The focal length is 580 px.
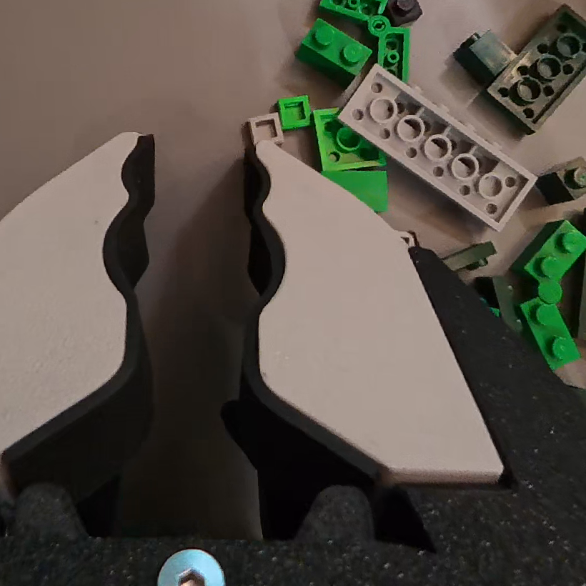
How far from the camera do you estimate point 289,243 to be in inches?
3.75

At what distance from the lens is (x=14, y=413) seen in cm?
6.6

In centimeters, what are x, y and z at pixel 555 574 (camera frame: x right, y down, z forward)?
(2.3, 2.5, 6.5)

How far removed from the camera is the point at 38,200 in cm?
9.5

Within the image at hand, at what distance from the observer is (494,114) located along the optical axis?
0.15 metres

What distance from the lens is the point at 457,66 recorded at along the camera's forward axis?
15.2cm

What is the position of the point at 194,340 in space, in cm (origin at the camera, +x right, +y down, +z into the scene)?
(-2.6, 1.0, 14.3)

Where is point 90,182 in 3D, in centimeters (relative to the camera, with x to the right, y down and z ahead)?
(-3.8, -2.1, 10.1)

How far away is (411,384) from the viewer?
3.09 inches

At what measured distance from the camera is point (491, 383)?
0.08 meters

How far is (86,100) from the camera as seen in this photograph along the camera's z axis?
0.448 ft

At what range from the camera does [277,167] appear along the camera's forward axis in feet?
0.36
